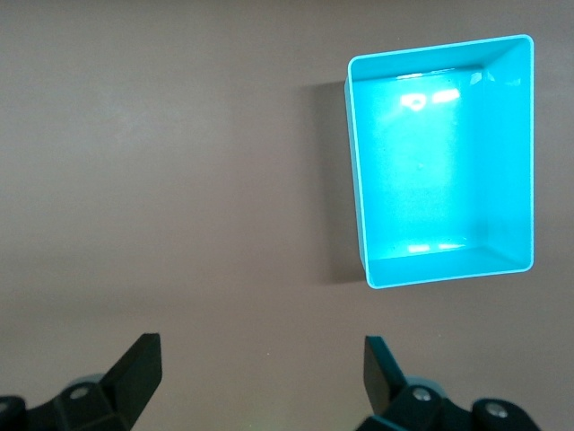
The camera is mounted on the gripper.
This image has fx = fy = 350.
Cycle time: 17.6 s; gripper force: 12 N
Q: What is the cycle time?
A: 17.6 s
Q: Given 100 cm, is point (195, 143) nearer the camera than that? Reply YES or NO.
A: YES
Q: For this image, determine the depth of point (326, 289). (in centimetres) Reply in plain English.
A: Judging by eye, point (326, 289) is 61.1 cm from the camera.
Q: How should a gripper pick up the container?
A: Pinch one of its side walls at the rim, with one finger inside and one outside, and lift gently.
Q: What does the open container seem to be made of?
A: Smooth, glossy plastic
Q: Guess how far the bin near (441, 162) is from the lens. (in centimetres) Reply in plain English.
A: From where the picture was taken, the bin near (441, 162) is about 57.4 cm away.
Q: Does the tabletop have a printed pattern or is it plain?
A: The tabletop is plain, with no printed pattern on it.
